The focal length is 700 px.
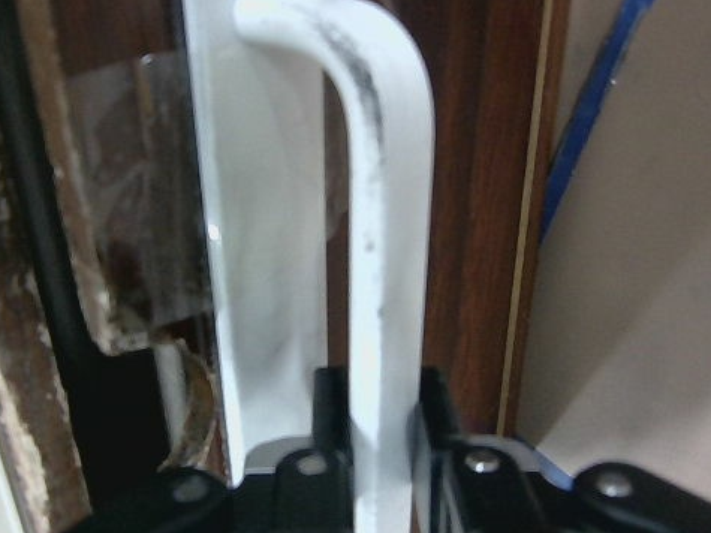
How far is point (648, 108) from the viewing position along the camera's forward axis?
0.23 metres

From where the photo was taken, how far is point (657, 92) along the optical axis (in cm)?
22.7

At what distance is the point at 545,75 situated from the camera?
9.37 inches

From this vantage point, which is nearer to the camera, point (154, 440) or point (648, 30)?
point (154, 440)

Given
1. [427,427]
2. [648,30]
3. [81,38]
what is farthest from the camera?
[648,30]

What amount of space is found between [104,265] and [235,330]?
1.20 inches

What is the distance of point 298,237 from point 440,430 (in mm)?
45

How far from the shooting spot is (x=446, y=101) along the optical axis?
0.20m

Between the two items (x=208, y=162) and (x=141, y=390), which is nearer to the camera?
(x=208, y=162)

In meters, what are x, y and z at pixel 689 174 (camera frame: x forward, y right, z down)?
(0.231, 0.109, -0.030)

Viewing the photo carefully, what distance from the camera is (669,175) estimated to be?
0.24 m

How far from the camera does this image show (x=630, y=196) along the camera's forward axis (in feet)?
0.81

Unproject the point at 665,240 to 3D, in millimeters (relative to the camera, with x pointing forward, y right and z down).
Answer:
(245, 107, -9)

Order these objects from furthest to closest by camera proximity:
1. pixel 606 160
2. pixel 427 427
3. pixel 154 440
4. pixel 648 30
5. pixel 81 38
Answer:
pixel 606 160
pixel 648 30
pixel 154 440
pixel 427 427
pixel 81 38

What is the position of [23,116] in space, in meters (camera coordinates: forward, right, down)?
(0.112, -0.055, -0.025)

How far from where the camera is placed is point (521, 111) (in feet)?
0.77

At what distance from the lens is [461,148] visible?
0.22 meters

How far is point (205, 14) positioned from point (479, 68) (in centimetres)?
12.2

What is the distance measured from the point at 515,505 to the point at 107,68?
0.282ft

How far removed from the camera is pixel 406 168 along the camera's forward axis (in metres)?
0.10

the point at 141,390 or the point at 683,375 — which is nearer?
the point at 141,390

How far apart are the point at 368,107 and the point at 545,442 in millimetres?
257

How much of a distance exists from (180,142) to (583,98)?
0.17m
